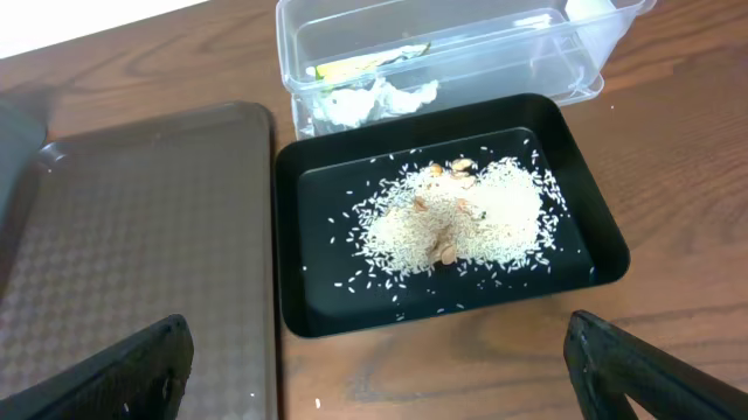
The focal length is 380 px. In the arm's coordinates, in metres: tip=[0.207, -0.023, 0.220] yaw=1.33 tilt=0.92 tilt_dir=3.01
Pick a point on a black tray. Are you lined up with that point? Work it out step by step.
Black tray: at (306, 315)
Spot straight below the gripper: (412, 386)
Gap right in the picture ≈ -0.090 m
Gap up in the picture ≈ 0.056 m
Picture right, in the arm's axes = (cos(yaw), sin(yaw)) = (cos(1.33), sin(1.33)) = (0.238, 0.971)
Picture up, in the arm's axes = (-sin(yaw), cos(yaw)) = (-0.971, 0.238)
Move = gap right · picture right + gap up · picture up = -0.090 · (0.238, 0.971) + 0.056 · (-0.971, 0.238) = (-0.076, -0.074) m
Goal = tip + move = (0.207, -0.023) + (-0.076, -0.074) = (0.131, -0.097) m
Length of the move = √((-0.076)² + (-0.074)²) = 0.106 m
Lined up (within 0.02 m)? 0.106 ≥ 0.02, so no
